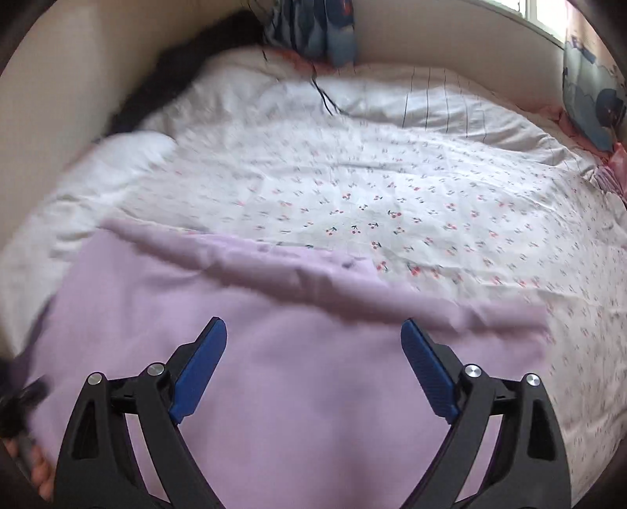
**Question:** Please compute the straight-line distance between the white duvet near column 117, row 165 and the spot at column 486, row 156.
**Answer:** About 88.1 cm.

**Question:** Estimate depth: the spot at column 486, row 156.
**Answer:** About 41.1 cm.

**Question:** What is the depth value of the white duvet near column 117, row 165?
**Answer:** About 42.0 cm.

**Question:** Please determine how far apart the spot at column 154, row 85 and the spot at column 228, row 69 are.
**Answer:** About 26.0 cm.

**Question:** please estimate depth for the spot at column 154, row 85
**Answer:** About 51.2 cm.

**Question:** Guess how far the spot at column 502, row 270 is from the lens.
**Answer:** About 26.2 cm.

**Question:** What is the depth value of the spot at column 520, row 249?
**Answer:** About 27.1 cm.

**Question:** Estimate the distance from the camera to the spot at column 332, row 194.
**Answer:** About 35.1 cm.

